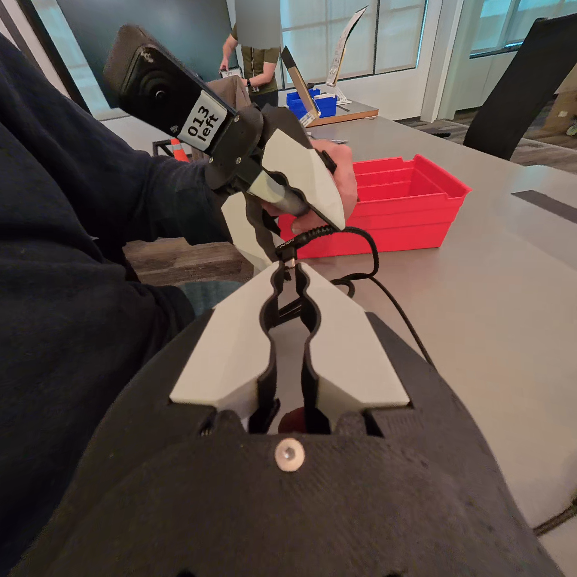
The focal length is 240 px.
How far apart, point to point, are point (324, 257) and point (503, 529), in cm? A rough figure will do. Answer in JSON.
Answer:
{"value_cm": 41}
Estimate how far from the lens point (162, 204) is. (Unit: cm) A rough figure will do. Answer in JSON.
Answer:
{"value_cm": 36}
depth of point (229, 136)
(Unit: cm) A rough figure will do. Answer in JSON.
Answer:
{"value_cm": 20}
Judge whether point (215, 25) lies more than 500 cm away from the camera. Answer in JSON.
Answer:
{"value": false}
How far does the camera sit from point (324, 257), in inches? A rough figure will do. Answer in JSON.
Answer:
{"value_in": 18}
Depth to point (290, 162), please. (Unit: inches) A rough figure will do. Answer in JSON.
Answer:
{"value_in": 6}
